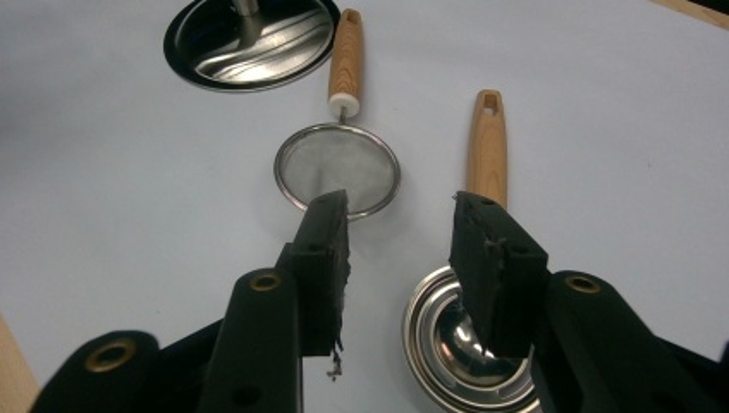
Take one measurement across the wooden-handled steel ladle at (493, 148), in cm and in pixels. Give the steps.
True span ≈ 2.3 cm
Edges: (469, 147), (507, 149)
Apparent span = sqrt((507 - 469)^2 + (149 - 147)^2) = 38 px
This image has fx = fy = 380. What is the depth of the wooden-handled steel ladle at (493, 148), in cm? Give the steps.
Distance = focal length * true span / apparent span = 380 * 2.3 / 38 = 23.0 cm
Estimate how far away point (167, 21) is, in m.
0.324
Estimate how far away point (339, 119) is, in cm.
24.0
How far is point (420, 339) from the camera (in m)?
0.177
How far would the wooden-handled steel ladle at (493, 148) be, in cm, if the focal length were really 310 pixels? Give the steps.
Distance = focal length * true span / apparent span = 310 * 2.3 / 38 = 18.8 cm
